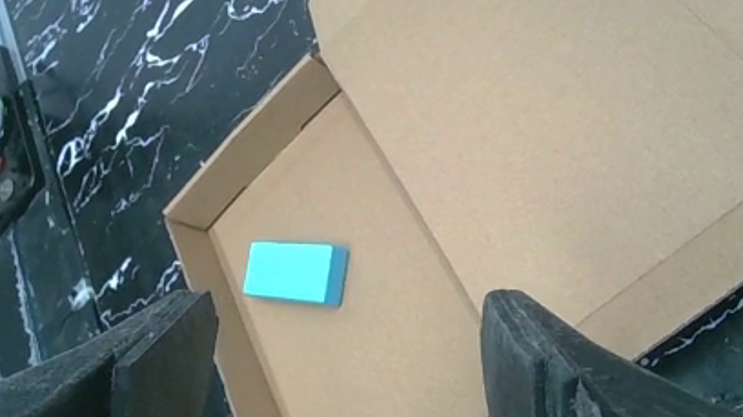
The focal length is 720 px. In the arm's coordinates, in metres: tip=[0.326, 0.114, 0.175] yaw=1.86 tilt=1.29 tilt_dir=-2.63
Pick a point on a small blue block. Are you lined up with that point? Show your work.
Small blue block: at (290, 272)
Where the gripper would land, going straight down: (607, 375)
Error right in the image ~ -0.150 m
Error up in the image ~ 0.062 m
Image right, in the arm's axes = (cos(yaw), sin(yaw)) = (cos(1.86), sin(1.86)) = (-0.285, 0.958)
Image up, in the arm's axes = (-sin(yaw), cos(yaw)) = (-0.958, -0.285)
Move = error right * image right + error up * image up = -0.150 * (-0.285, 0.958) + 0.062 * (-0.958, -0.285) = (-0.017, -0.161) m
Target = tip + move = (0.326, 0.114) + (-0.017, -0.161) = (0.309, -0.047) m
Distance to move = sqrt((-0.017)**2 + (-0.161)**2) = 0.162 m
Lined up (within 0.02 m)? 0.162 >= 0.02, so no
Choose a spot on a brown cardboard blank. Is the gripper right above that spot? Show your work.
Brown cardboard blank: at (605, 135)
Where the gripper would land, going straight down: (607, 375)
Error right in the image ~ 0.019 m
Error up in the image ~ 0.084 m
Image right, in the arm's axes = (cos(yaw), sin(yaw)) = (cos(1.86), sin(1.86)) = (-0.285, 0.958)
Image up, in the arm's axes = (-sin(yaw), cos(yaw)) = (-0.958, -0.285)
Move = error right * image right + error up * image up = 0.019 * (-0.285, 0.958) + 0.084 * (-0.958, -0.285) = (-0.086, -0.006) m
Target = tip + move = (0.326, 0.114) + (-0.086, -0.006) = (0.240, 0.108) m
Distance to move = sqrt((-0.086)**2 + (-0.006)**2) = 0.086 m
Lined up (within 0.02 m)? 0.086 >= 0.02, so no
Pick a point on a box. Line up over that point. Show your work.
Box: at (576, 99)
Where the gripper would land, going straight down: (607, 375)
Error right in the image ~ 0.009 m, after correcting for the viewing angle (in raw pixels, the point is left of the landing spot)
Error up in the image ~ 0.102 m
Image right, in the arm's axes = (cos(yaw), sin(yaw)) = (cos(1.86), sin(1.86)) = (-0.285, 0.958)
Image up, in the arm's axes = (-sin(yaw), cos(yaw)) = (-0.958, -0.285)
Move = error right * image right + error up * image up = 0.009 * (-0.285, 0.958) + 0.102 * (-0.958, -0.285) = (-0.100, -0.020) m
Target = tip + move = (0.326, 0.114) + (-0.100, -0.020) = (0.226, 0.094) m
Distance to move = sqrt((-0.100)**2 + (-0.020)**2) = 0.102 m
Lined up before moving (within 0.02 m)? 0.102 >= 0.02, so no
